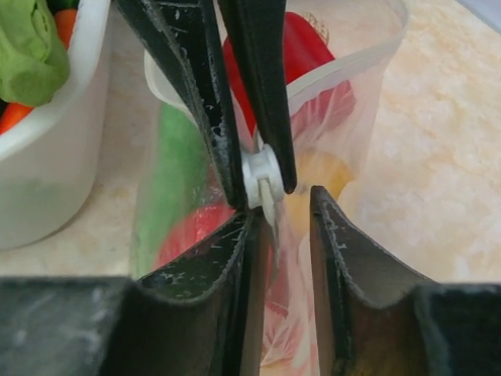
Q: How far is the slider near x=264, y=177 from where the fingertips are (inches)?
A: 1.4 inches
